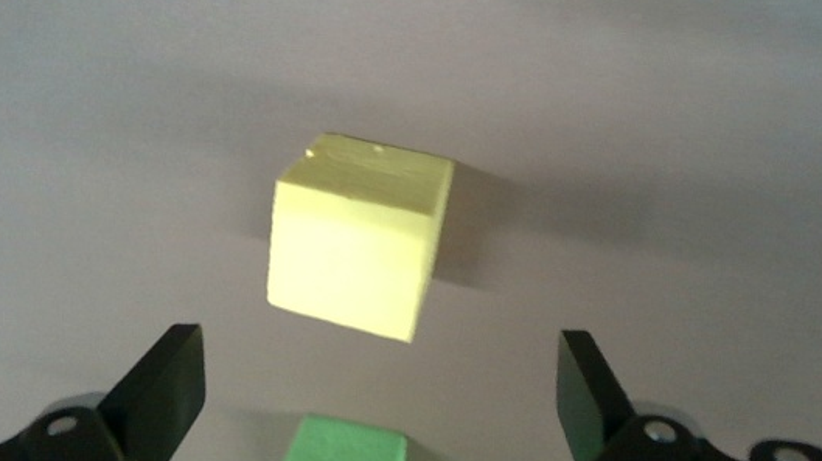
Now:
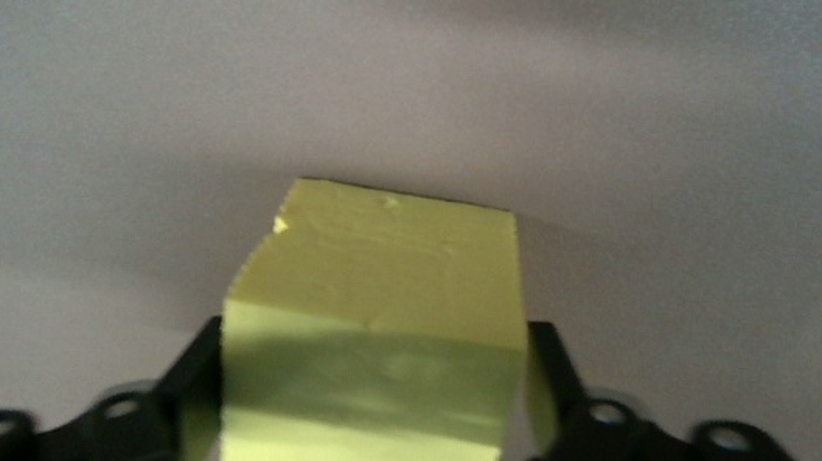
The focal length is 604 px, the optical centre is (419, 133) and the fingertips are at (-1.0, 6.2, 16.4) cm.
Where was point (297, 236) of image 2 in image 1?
[319, 159]
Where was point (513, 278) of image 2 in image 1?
[440, 189]
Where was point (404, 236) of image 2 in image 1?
[381, 165]
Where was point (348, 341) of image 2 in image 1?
[340, 202]
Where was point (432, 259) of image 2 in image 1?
[394, 177]
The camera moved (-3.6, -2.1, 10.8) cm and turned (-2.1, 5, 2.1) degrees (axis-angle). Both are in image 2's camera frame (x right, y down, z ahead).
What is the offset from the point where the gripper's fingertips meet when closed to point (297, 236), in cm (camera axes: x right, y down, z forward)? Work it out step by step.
In image 1: (319, 159)
Lens distortion: small
Corrected for the turn = (319, 159) rotated by (2.1, -5, -2.1) degrees = (265, 142)
Shift in y = 142 - 236 = -94 px
Pixels from centre = 142 - 133 = 9 px
Depth = (focal length * move down - pixels from centre * move ahead) / shift = (604 * (-2.1) - 9 * 10.8) / (-94) = (-1268.4 - 97.2) / (-94) = -1365.6 / (-94) = 14.5 cm
Right of the camera = (x - centre x) * depth / focal length = (297 - 419) * 14.5 / 604 = -2.9 cm
Down from the camera = (y - centre y) * depth / focal length = (236 - 133) * 14.5 / 604 = 2.5 cm
From the fingertips = (right, down, depth) - fingertips = (-2.9, 2.5, 14.5) - (-1.0, 6.2, 16.4) = (-1.9, -3.7, -1.9) cm
Between the fingers? no
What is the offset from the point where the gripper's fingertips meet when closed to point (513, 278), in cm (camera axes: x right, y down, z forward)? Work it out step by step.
In image 1: (440, 189)
Lens distortion: small
Corrected for the turn = (440, 189) rotated by (2.1, -5, -2.1) degrees = (389, 167)
Shift in x = 389 - 513 = -124 px
Pixels from centre = 389 - 419 = -30 px
Depth = (focal length * move right - pixels from centre * move ahead) / shift = (604 * (-3.6) - (-30) * 10.8) / (-124) = (-2174.4 - (-324)) / (-124) = -1850.4 / (-124) = 14.9 cm
Right of the camera = (x - centre x) * depth / focal length = (513 - 419) * 14.9 / 604 = 2.3 cm
Down from the camera = (y - centre y) * depth / focal length = (278 - 133) * 14.9 / 604 = 3.6 cm
From the fingertips = (right, down, depth) - fingertips = (2.3, 3.6, 14.9) - (-1.0, 6.2, 16.4) = (3.3, -2.6, -1.5) cm
Between the fingers? no
